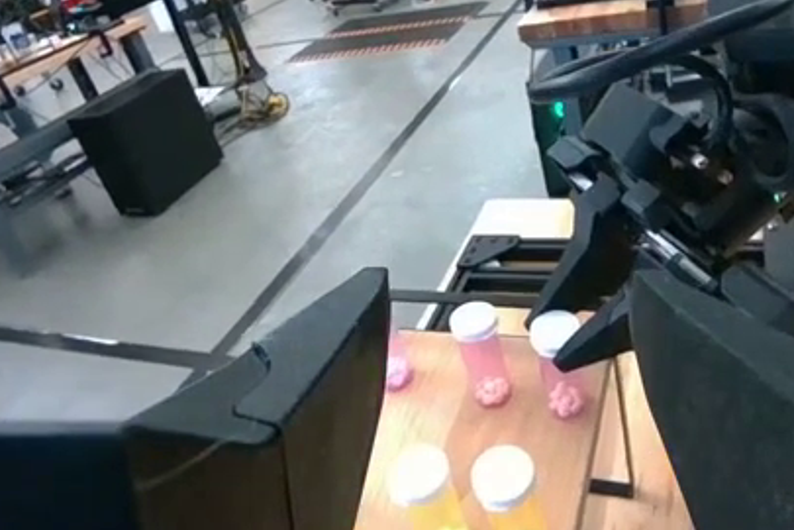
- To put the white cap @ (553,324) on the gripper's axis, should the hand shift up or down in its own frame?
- Down.
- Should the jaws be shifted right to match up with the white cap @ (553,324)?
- Yes.
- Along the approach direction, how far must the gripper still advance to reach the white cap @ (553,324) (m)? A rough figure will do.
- 0.19 meters.
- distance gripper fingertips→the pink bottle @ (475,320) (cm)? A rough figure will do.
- 25 centimeters.
